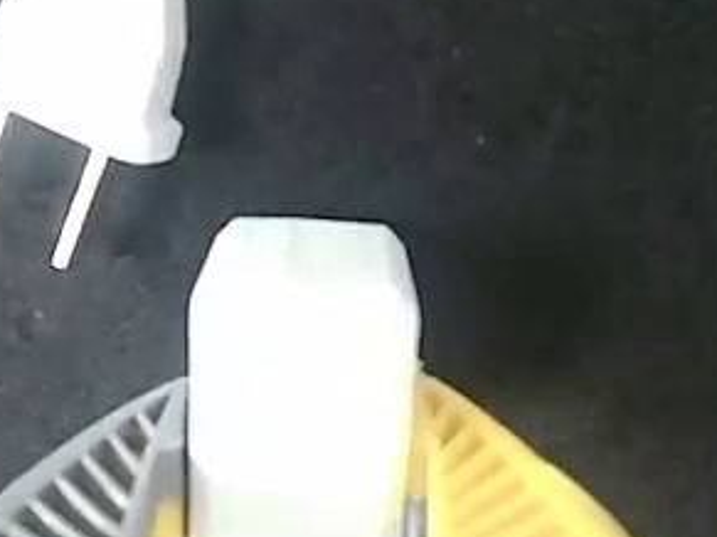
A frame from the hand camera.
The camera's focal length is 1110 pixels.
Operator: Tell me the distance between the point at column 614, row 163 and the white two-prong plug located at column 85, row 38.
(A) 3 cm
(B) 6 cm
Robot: B
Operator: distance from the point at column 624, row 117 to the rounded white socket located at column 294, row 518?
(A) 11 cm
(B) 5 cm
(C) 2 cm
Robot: B
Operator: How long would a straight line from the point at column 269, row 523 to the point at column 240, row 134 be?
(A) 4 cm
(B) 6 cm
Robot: A
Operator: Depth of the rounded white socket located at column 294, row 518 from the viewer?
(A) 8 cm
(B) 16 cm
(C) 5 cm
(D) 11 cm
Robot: D
